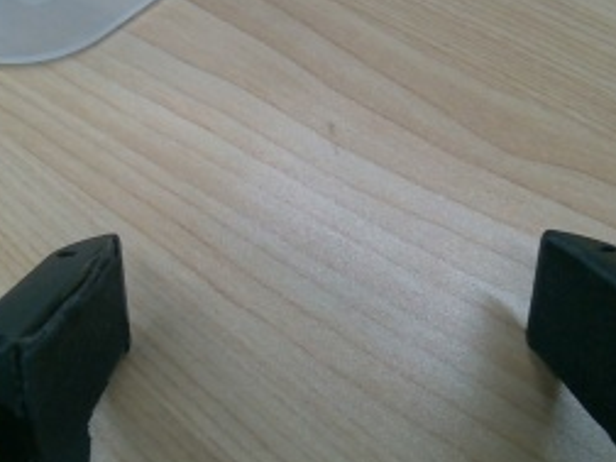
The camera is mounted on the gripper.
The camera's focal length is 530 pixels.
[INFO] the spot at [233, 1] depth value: 0.148 m
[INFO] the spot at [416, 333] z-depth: 0.106 m
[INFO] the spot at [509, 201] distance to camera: 0.121 m
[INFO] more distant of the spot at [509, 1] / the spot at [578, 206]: the spot at [509, 1]
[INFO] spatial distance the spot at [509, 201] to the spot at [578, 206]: 0.015 m
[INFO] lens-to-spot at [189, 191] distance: 0.119 m
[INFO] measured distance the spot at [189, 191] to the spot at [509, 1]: 0.107 m
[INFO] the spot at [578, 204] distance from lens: 0.122 m
